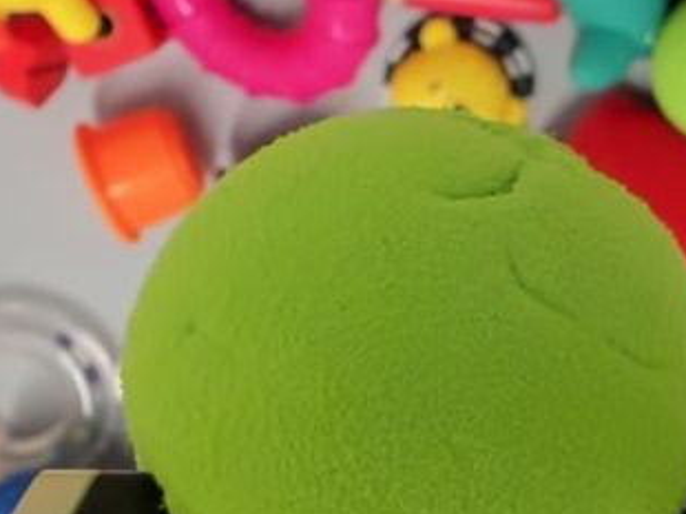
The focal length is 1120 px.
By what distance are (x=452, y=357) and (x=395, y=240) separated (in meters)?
0.01

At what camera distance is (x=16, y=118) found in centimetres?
47.1

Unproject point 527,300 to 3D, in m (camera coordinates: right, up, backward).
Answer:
(0.016, -0.004, -0.099)

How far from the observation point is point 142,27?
421mm

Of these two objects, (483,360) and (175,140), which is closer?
(483,360)

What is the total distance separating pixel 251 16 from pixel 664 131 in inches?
6.63

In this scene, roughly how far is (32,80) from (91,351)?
12.2cm

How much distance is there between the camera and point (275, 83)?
0.42 m

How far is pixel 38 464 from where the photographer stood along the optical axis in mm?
514

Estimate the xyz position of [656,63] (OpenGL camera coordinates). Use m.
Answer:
(0.116, 0.072, -0.403)

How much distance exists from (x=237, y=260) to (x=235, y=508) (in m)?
0.02

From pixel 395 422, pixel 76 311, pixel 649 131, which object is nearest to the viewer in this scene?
pixel 395 422

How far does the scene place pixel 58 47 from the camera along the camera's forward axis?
440 millimetres

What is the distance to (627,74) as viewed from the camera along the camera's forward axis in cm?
43.7

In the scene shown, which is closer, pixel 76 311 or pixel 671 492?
pixel 671 492

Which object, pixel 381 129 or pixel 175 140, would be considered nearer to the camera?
pixel 381 129

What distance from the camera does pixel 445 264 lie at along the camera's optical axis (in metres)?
0.10

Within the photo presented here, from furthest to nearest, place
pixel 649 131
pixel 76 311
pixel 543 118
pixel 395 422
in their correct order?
pixel 76 311
pixel 543 118
pixel 649 131
pixel 395 422

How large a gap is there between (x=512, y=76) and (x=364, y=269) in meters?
0.35

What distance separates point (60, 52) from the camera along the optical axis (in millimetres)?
443

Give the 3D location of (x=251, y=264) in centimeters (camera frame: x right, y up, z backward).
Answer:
(-0.8, -0.1, -10.3)

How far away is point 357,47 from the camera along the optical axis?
403 millimetres

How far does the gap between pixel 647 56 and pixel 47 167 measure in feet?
0.81
